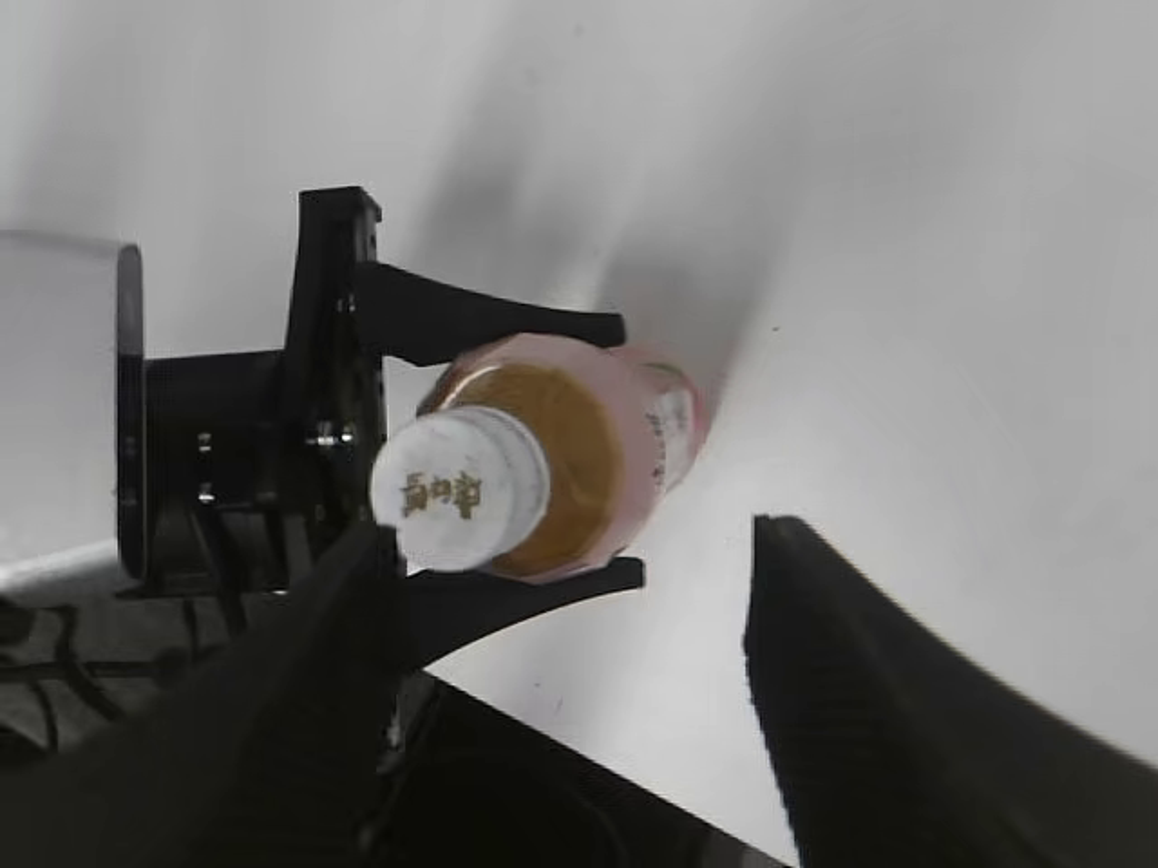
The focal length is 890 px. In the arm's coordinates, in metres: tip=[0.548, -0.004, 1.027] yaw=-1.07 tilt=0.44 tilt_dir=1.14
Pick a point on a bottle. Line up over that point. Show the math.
Bottle: pixel (549, 442)
Spot straight below the gripper: (729, 416)
Error right in the image ≈ -0.023 m
Error up in the image ≈ 0.010 m, after correcting for the viewing angle (in raw pixels, the point is below the landing spot)
Image right, in the arm's axes = (cos(yaw), sin(yaw)) = (cos(-1.07), sin(-1.07)) = (0.480, -0.877)
Image up, in the arm's axes = (-sin(yaw), cos(yaw)) = (0.877, 0.480)
Move = error right × image right + error up × image up = -0.023 × (0.480, -0.877) + 0.010 × (0.877, 0.480) = (-0.002, 0.025) m
Goal = tip + move = (0.548, -0.004) + (-0.002, 0.025) = (0.546, 0.021) m
Length of the move = √((-0.002)² + 0.025²) = 0.025 m
Lined up before moving (within 0.02 m)? 0.025 ≥ 0.02, so no
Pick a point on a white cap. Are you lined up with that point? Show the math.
White cap: pixel (460, 480)
Spot straight below the gripper: (729, 416)
Error right in the image ≈ -0.030 m
Error up in the image ≈ 0.008 m, after correcting for the viewing angle (in raw pixels, the point is below the landing spot)
Image right, in the arm's axes = (cos(yaw), sin(yaw)) = (cos(-1.07), sin(-1.07)) = (0.480, -0.877)
Image up, in the arm's axes = (-sin(yaw), cos(yaw)) = (0.877, 0.480)
Move = error right × image right + error up × image up = -0.030 × (0.480, -0.877) + 0.008 × (0.877, 0.480) = (-0.007, 0.030) m
Goal = tip + move = (0.548, -0.004) + (-0.007, 0.030) = (0.541, 0.026) m
Length of the move = √((-0.007)² + 0.030²) = 0.031 m
Lined up (within 0.02 m)? 0.031 ≥ 0.02, so no
